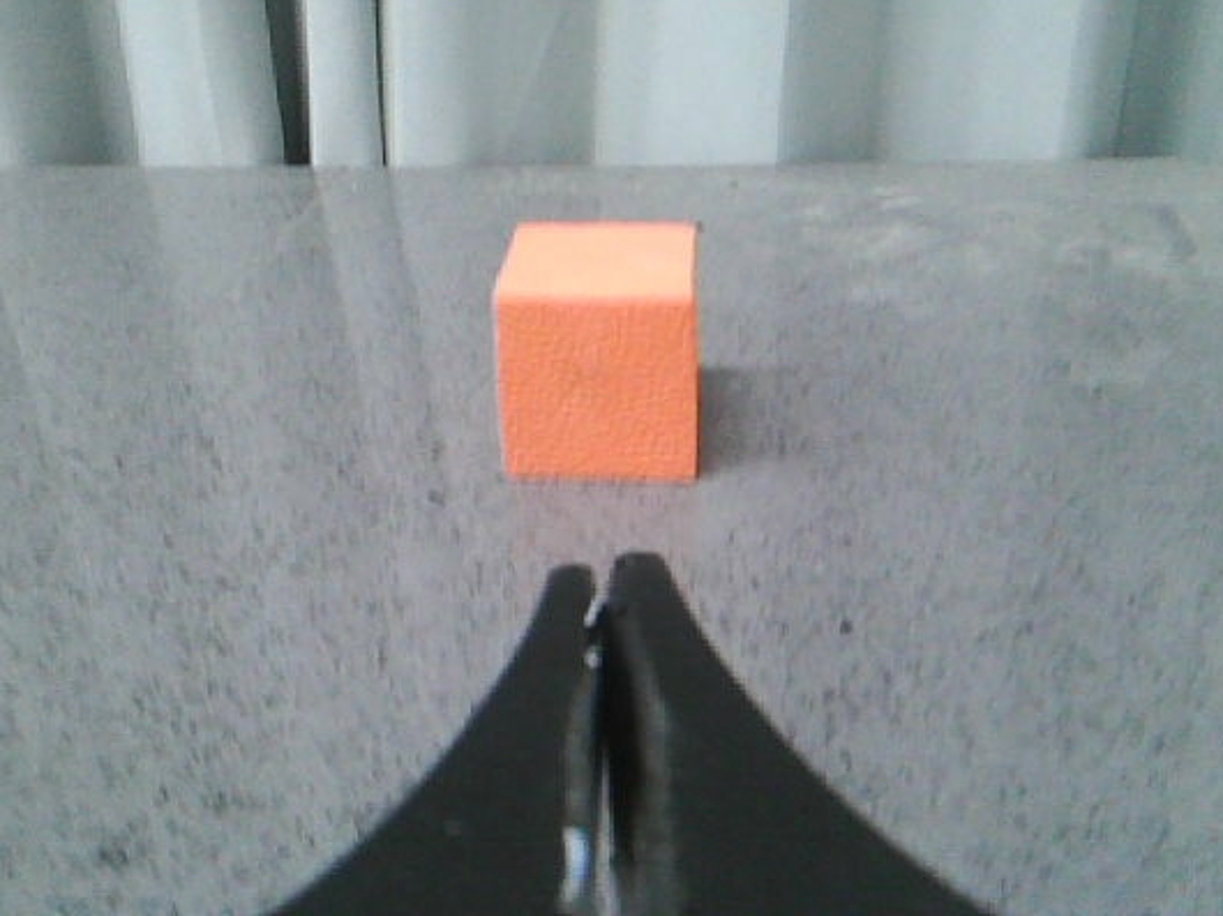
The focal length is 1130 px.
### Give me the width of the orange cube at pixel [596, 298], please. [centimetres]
about 5.8 cm

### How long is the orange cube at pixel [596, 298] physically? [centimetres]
about 8.4 cm

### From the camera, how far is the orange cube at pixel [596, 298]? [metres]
about 0.323 m

